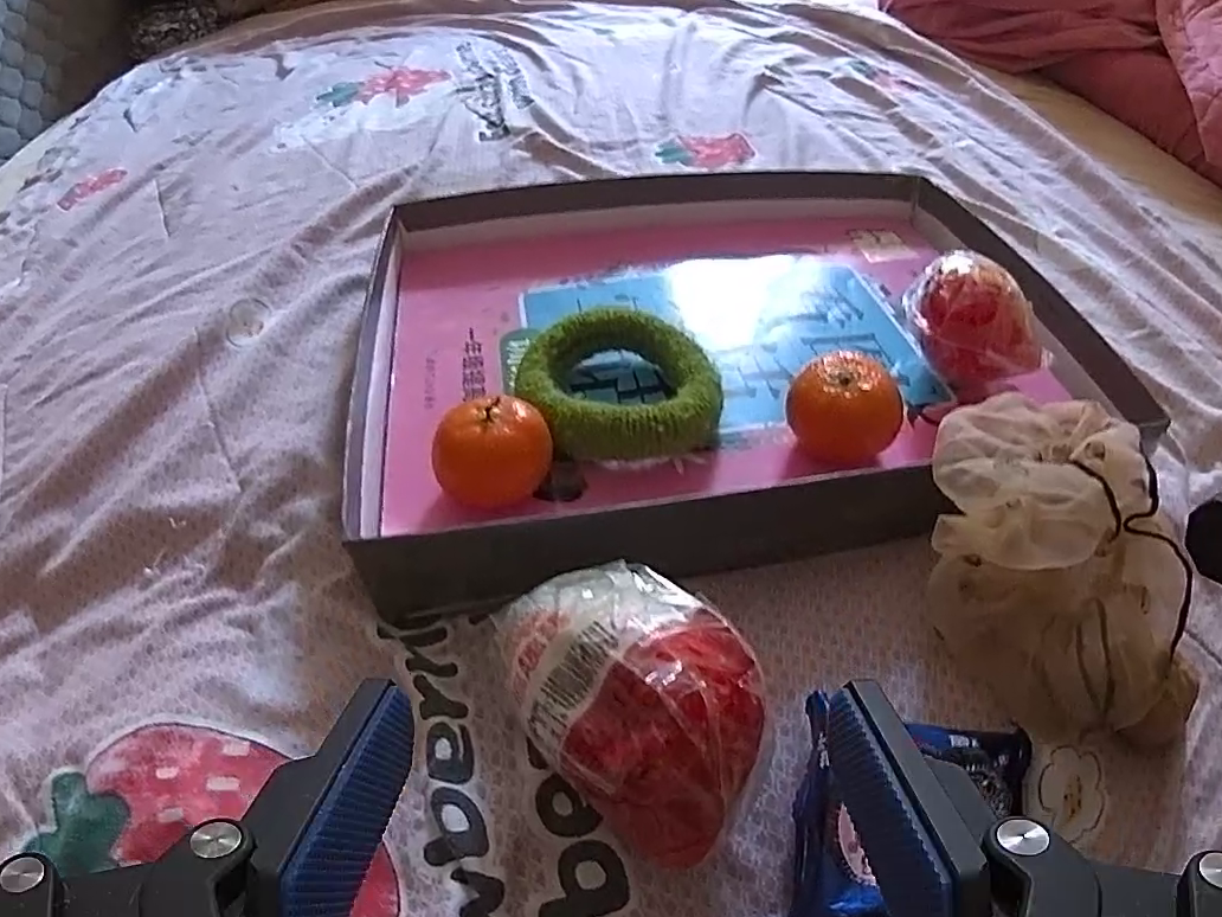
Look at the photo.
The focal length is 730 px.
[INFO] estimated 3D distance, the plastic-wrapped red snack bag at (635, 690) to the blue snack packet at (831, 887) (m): 0.064
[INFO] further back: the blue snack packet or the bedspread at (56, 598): bedspread
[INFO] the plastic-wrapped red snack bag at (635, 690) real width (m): 0.066
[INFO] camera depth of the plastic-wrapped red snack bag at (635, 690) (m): 0.147
